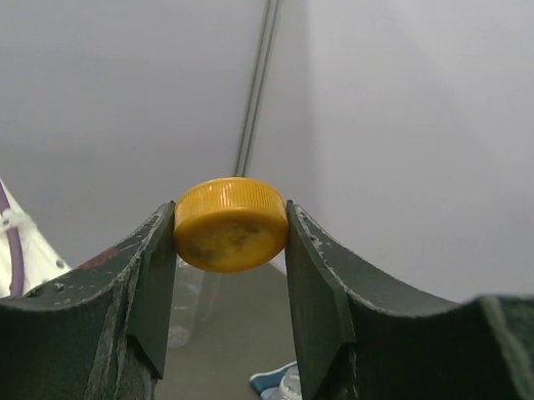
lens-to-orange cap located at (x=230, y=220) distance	5 inches
